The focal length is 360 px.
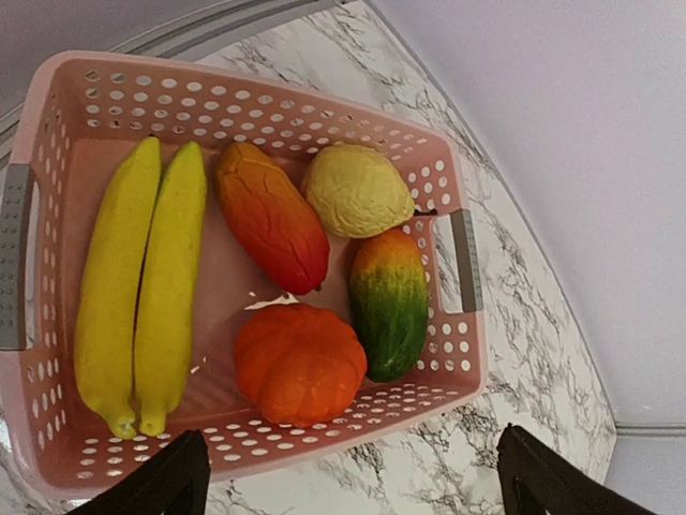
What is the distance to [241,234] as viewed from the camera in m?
0.219

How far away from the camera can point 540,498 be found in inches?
2.54

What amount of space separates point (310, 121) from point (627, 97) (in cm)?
39.0

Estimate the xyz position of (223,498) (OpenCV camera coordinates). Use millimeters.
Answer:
(-88, 163, 207)

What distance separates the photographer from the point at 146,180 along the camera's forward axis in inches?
7.05

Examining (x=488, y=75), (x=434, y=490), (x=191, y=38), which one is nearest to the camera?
(x=191, y=38)

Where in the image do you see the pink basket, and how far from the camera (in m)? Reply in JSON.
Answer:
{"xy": [268, 102], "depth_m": 0.203}

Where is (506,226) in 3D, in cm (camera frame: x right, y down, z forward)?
(21.6, -5.2, 46.5)

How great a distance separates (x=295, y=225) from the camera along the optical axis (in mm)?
220

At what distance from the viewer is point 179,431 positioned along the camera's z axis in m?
0.190

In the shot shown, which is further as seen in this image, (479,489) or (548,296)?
(548,296)

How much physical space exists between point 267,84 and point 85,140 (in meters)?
0.132

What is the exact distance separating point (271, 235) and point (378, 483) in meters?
0.233

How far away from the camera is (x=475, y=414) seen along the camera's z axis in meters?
0.367

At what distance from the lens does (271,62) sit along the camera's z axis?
0.292 meters

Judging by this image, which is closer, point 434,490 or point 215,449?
point 215,449

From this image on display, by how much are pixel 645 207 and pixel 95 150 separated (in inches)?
24.46

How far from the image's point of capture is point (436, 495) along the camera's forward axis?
318 millimetres
